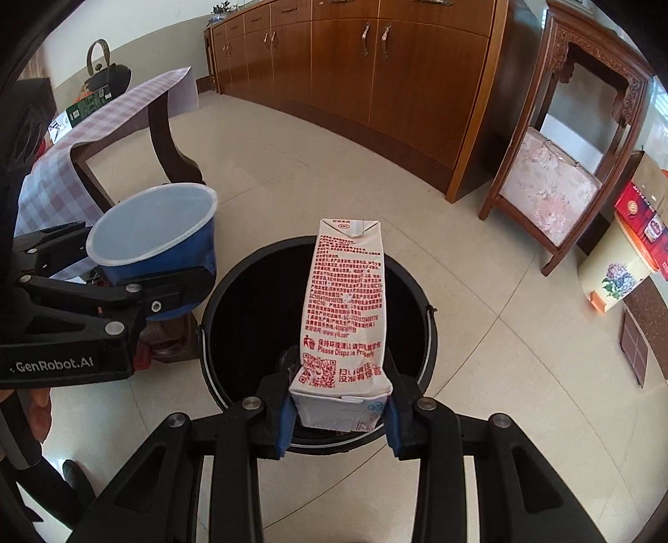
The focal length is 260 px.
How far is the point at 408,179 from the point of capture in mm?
809

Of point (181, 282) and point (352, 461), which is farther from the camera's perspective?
point (352, 461)

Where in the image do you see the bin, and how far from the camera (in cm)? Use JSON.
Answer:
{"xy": [261, 313], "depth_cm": 34.4}

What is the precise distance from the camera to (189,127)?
1211 millimetres

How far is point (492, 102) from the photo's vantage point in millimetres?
459

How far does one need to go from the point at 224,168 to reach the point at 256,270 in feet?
2.576

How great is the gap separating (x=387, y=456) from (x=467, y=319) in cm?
33.7

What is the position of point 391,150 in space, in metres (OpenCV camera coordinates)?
(0.197, -0.501, 0.826)

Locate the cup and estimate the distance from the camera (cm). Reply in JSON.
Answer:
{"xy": [153, 234], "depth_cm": 14.2}

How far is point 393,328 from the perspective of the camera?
1.124 ft

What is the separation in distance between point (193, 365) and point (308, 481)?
315 millimetres

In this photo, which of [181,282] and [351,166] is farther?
[351,166]

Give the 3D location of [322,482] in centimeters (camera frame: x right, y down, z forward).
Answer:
(-2.6, 33.0, 34.2)

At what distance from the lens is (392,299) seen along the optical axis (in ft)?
1.031

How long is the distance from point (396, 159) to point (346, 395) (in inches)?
36.82

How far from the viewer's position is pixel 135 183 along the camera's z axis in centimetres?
84.0

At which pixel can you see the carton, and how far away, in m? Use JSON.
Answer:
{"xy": [345, 318], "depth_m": 0.101}

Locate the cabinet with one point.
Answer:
(380, 63)

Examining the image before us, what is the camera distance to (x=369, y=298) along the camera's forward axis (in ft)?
0.353

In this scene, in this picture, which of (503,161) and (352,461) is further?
(503,161)

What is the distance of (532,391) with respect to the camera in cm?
42.0
